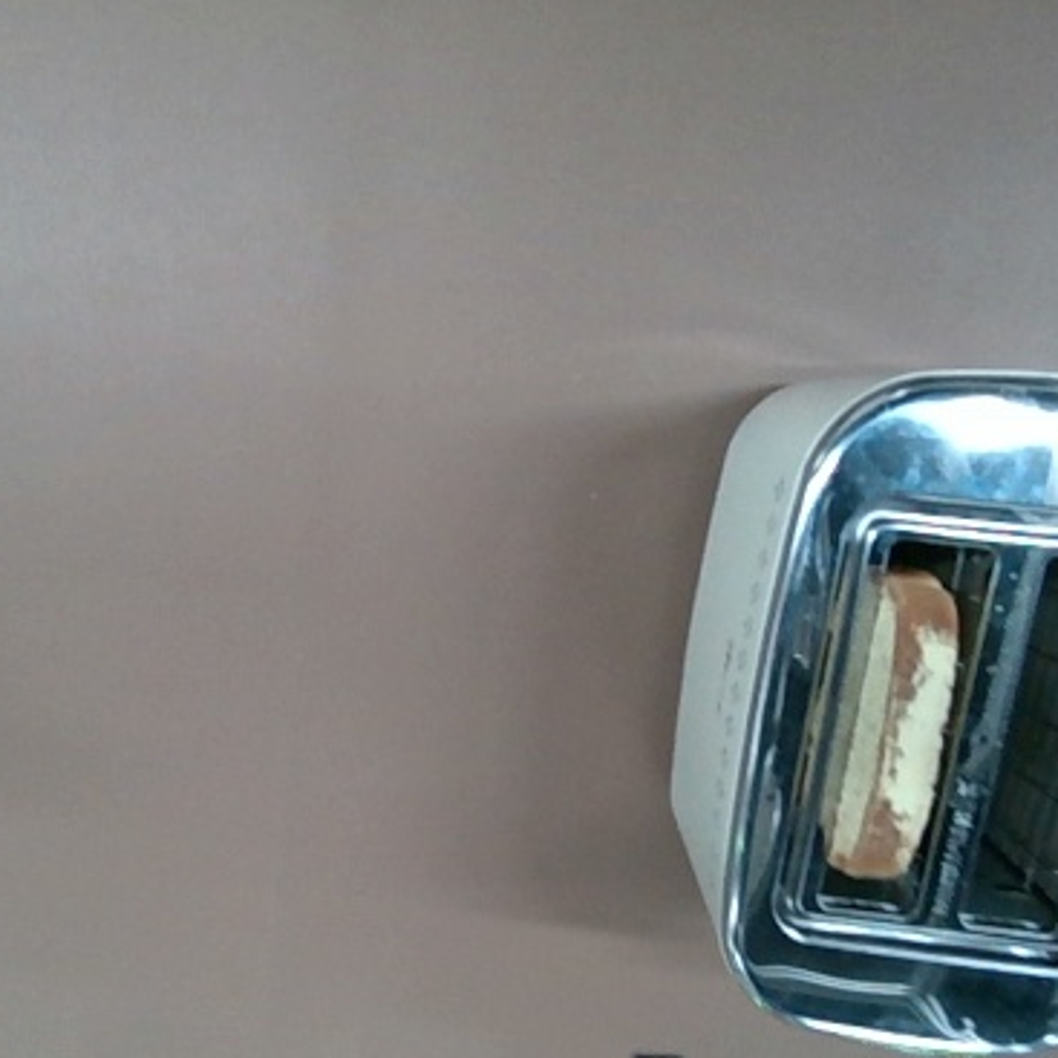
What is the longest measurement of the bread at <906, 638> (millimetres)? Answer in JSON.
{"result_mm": 103}

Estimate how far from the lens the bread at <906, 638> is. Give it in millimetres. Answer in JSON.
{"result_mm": 354}

